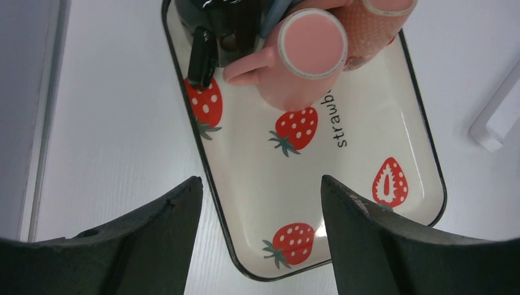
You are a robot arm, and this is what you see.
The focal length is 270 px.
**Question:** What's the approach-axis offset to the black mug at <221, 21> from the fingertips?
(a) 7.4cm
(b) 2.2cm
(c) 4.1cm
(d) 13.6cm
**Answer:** d

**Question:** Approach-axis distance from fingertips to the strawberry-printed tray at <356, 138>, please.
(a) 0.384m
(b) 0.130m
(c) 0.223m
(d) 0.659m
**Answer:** b

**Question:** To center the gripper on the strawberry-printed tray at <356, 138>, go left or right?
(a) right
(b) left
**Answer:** a

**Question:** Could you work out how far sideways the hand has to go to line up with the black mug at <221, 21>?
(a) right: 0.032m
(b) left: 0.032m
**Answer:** b

